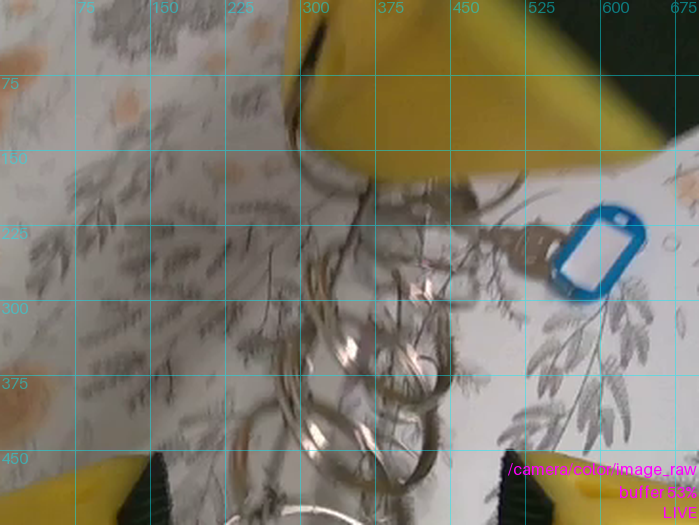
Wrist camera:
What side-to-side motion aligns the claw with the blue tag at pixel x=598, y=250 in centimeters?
right: 9.9

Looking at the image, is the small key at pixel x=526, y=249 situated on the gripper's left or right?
right

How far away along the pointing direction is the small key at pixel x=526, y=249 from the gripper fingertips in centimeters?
17.2

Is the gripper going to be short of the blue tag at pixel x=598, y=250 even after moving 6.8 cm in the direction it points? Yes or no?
yes

